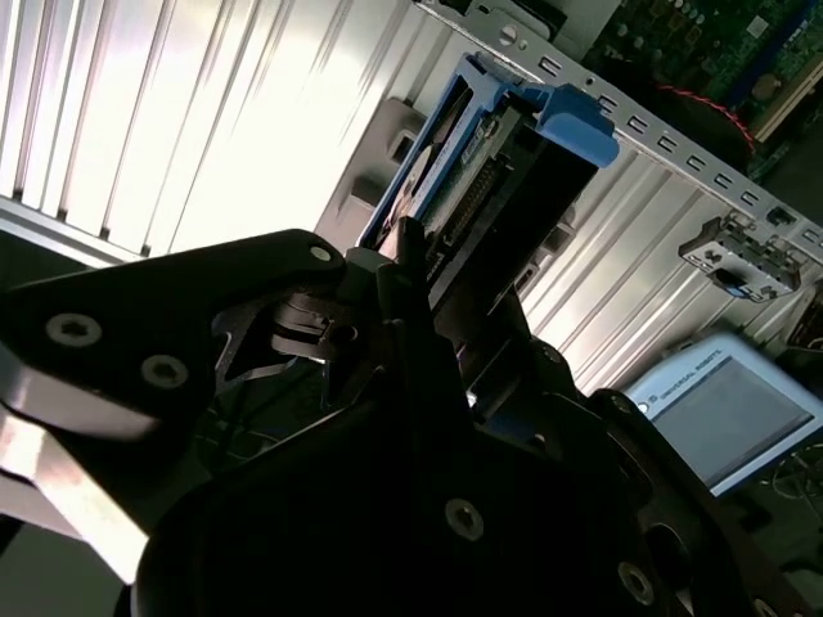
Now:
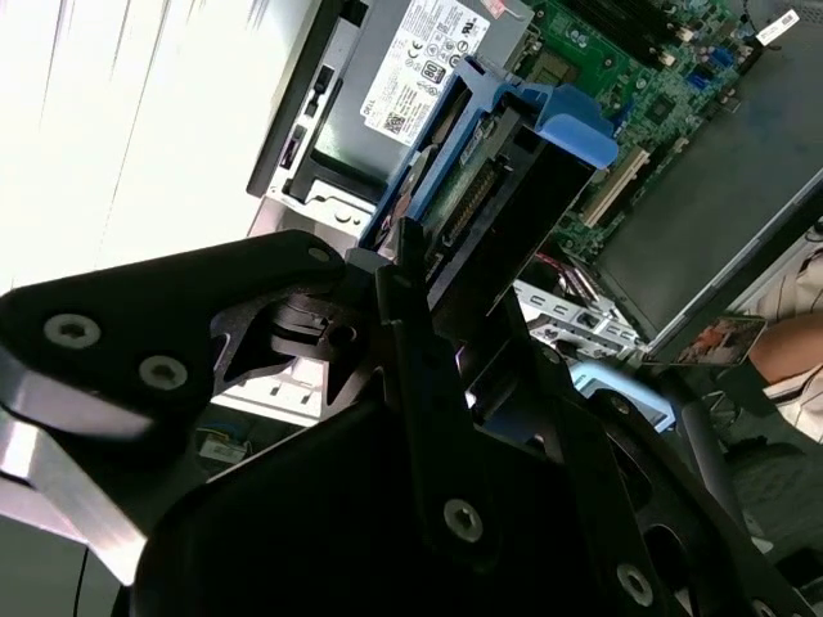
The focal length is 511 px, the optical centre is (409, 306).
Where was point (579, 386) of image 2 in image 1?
[711, 366]
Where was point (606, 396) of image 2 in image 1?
on the gripper
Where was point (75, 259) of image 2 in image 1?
[177, 167]
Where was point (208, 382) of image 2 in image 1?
on the gripper
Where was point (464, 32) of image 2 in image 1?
out of view
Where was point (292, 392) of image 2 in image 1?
hidden
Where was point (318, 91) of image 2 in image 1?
out of view
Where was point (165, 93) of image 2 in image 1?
out of view
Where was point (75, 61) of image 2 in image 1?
out of view
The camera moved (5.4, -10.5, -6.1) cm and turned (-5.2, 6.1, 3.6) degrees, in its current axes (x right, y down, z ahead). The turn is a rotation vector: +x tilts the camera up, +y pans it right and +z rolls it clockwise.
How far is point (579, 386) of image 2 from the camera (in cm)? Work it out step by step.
Match in image 1: (711, 366)
Lens distortion: small
With the camera's turn undone = (711, 366) rotated by (5.2, -6.1, -3.6) degrees = (642, 301)
Parallax in y = 301 - 386 = -85 px
Pixels from centre = 301 - 306 = -5 px
Depth = (focal length × move down - pixels from centre × move ahead) / parallax = (511 × (-10.5) - (-5) × (-6.1)) / (-85) = (-5365.5 - 30.5) / (-85) = -5396 / (-85) = 63.5 cm
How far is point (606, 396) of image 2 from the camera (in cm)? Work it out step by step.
Match in image 1: it moves with the camera, so can't triangulate
Estimated depth ≈ 12.2 cm
